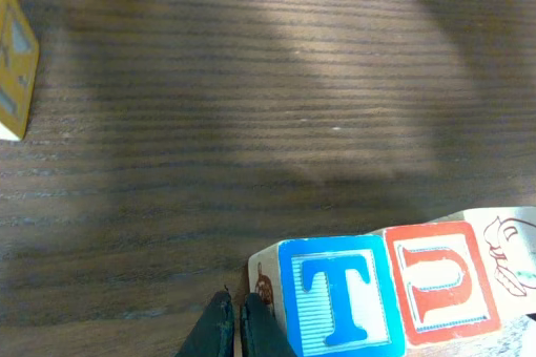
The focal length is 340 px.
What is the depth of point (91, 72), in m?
0.104
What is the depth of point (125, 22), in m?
0.108
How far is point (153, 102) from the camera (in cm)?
10.8
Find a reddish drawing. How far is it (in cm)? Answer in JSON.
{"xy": [522, 251], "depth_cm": 9.8}
